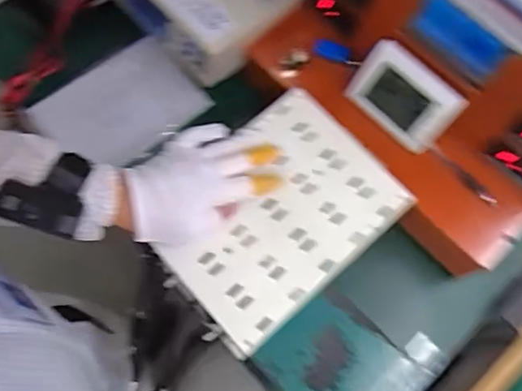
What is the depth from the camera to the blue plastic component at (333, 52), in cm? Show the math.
Opposite edges: (313, 43), (350, 59)
Real size across the line of sight ≈ 5.2 cm
Size in the image = √((350 - 313)² + (59 - 43)²) = 40 px
Focal length ≈ 550 px
Distance = focal length · real size / size in the image = 550 · 5.2 / 40 = 71.5 cm
